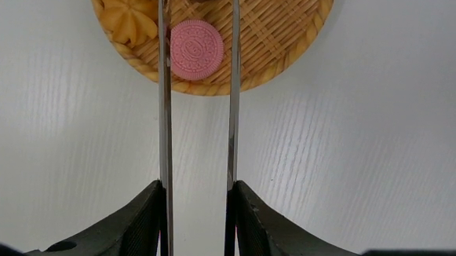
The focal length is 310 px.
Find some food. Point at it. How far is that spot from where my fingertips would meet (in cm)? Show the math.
Where the fingertips would meet: at (197, 185), depth ≈ 14.9 cm
Food: at (195, 49), depth ≈ 22.4 cm
Ahead = object depth − fingertip depth = 22.4 − 14.9 = 7.5 cm
Right of the fingertips ≈ -0.3 cm
Down from the fingertips ≈ -8.8 cm
Total distance = √(ahead² + right² + down²) = √(7.5² + (-0.3)² + (-8.8)²) = 11.6 cm
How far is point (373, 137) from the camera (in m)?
0.25
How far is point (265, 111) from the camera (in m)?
0.25
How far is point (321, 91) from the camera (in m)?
0.25
